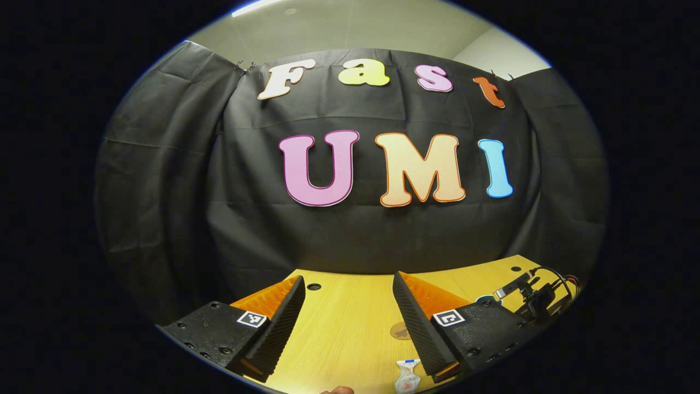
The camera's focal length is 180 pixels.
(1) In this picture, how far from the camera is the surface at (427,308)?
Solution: 8.0 cm
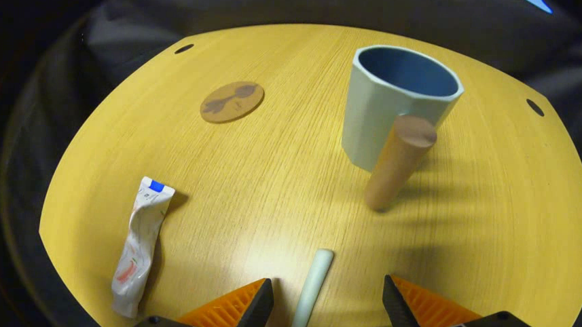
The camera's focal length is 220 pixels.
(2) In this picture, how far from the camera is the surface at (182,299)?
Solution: 13.5 cm
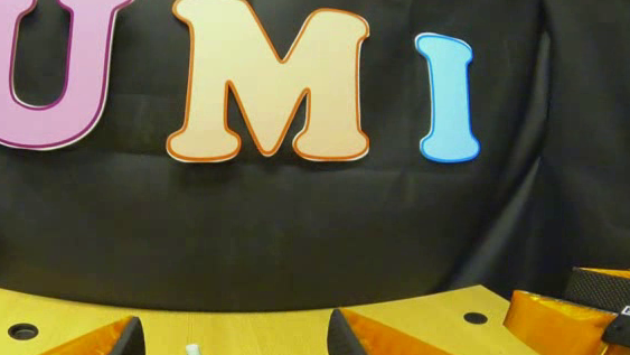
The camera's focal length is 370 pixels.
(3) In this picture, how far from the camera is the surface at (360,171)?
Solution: 64.4 cm
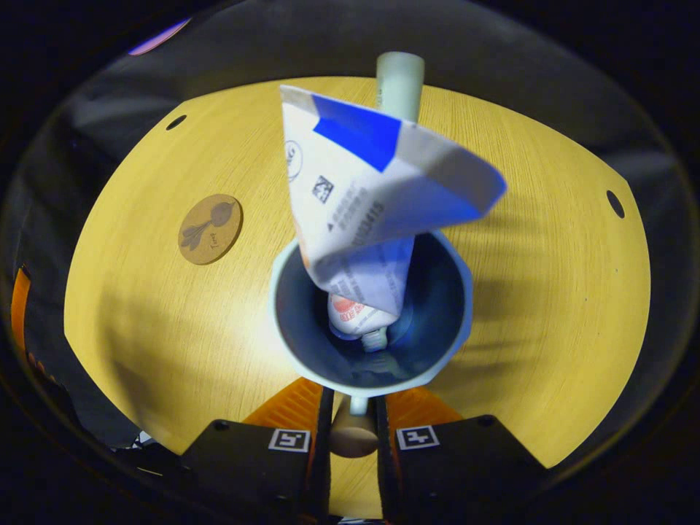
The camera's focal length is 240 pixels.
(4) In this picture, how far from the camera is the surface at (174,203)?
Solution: 22.6 cm
